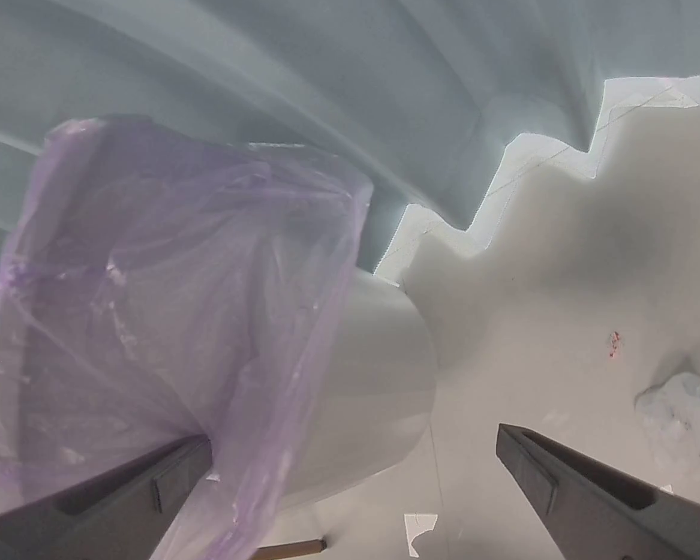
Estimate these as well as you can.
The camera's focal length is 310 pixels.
What distance separates the spot at (x=451, y=548) from the camera in millimetres? Just the number. Answer: 313
Please compute the straight-line distance between the spot at (x=141, y=66) and the spot at (x=308, y=9). (in millimetres) Just the number. Answer: 200
Give me the depth of the spot at (x=349, y=105). (in millimetres) Just the number. Answer: 287
How far into the scene is the spot at (x=141, y=66), counting from the camera in millimetres? Just the number. Answer: 267
Which lies at a shorter distance from the camera: the spot at (x=539, y=403) or the spot at (x=308, y=9)? Answer: spot at (x=308, y=9)
Which is nearer to the camera, would you say: the spot at (x=453, y=345) or the spot at (x=332, y=129)? Answer: spot at (x=332, y=129)
